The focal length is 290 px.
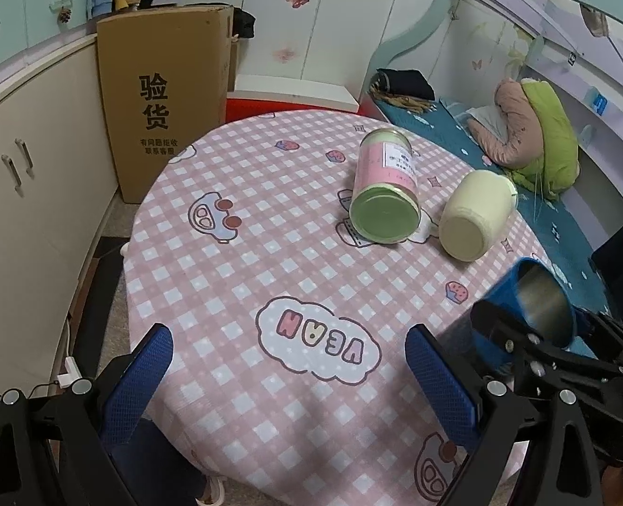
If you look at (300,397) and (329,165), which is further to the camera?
(329,165)

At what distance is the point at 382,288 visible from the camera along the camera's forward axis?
0.26 m

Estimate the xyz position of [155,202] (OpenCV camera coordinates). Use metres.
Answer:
(-0.160, -0.052, 0.269)

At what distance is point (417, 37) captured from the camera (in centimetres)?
132.6

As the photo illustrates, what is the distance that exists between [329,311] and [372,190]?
113 millimetres

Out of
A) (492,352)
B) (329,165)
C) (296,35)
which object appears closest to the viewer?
(492,352)

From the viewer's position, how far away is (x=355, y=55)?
1.45m

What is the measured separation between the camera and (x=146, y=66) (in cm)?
72.5

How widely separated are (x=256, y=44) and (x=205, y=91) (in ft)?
2.53

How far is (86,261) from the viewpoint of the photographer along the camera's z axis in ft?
2.96

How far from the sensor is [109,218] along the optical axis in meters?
1.09

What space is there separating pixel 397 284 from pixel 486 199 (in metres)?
0.14

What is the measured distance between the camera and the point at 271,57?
1401 mm

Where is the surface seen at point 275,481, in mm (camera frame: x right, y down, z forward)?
(-19, 146, 144)

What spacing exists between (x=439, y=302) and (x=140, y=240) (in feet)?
0.96

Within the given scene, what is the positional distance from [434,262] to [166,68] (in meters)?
0.99

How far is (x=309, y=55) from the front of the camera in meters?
1.42

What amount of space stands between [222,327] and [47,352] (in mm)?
860

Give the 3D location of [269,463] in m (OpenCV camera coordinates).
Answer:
(-0.024, 0.136, 0.151)

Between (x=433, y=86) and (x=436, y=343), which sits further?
(x=433, y=86)

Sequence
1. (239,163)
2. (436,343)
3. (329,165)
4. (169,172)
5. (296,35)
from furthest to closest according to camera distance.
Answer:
1. (296,35)
2. (329,165)
3. (239,163)
4. (169,172)
5. (436,343)

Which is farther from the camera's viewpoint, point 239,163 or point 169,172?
point 239,163

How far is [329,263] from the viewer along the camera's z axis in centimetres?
26.9
